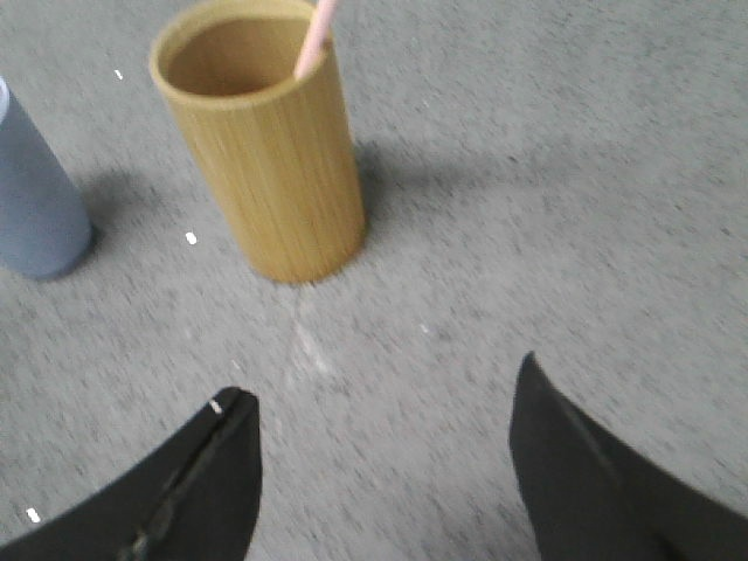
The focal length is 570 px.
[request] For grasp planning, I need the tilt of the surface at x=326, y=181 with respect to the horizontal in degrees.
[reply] 89
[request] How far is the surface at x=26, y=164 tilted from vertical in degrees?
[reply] 5
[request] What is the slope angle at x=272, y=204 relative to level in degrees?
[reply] 90
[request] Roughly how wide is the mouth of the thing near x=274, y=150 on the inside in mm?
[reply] 75
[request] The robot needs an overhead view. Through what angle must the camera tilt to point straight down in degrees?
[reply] 34
